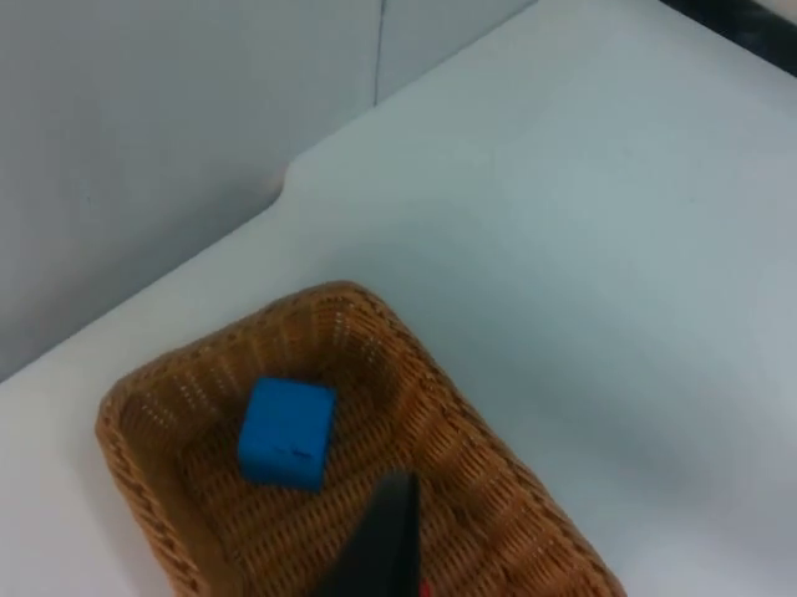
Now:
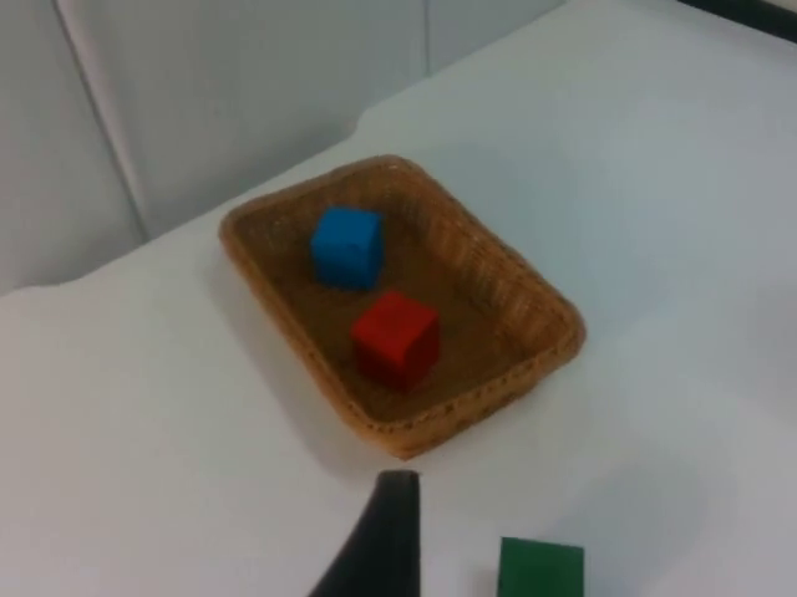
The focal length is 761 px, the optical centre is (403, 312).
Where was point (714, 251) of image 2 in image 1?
[748, 413]
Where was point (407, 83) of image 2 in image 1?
[348, 117]
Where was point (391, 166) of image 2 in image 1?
[344, 298]
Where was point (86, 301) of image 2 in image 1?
out of view
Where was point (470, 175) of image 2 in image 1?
[438, 276]
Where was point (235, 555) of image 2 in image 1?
out of view
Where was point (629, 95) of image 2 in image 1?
[626, 150]
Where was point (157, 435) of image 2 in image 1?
out of view
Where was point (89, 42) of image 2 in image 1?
out of view
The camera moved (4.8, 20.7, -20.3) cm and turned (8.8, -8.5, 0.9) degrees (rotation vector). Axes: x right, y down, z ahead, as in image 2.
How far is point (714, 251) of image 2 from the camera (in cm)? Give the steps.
In image 1: (748, 413)
Lens distortion: small
With the camera's turn undone = (748, 413) rotated by (-8.8, 8.5, -0.9) degrees = (913, 543)
Parallax in y = 543 - 251 = 292 px
Pixels from centre = 543 - 312 = 231 px
Depth = (focal length * move down - pixels from centre * move ahead) / parallax = (761 * 20.7 - 231 * (-20.3)) / 292 = (15752.7 - (-4689.3)) / 292 = 20442 / 292 = 70.0 cm
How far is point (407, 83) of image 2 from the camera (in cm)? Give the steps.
In image 1: (348, 117)
Lens distortion: small
With the camera's turn undone = (348, 117) rotated by (-8.8, 8.5, -0.9) degrees = (459, 238)
Parallax in y = 238 - 83 = 155 px
Pixels from centre = 238 - 312 = -74 px
Depth = (focal length * move down - pixels from centre * move ahead) / parallax = (761 * 20.7 - (-74) * (-20.3)) / 155 = (15752.7 - 1502.2) / 155 = 14250.5 / 155 = 91.9 cm
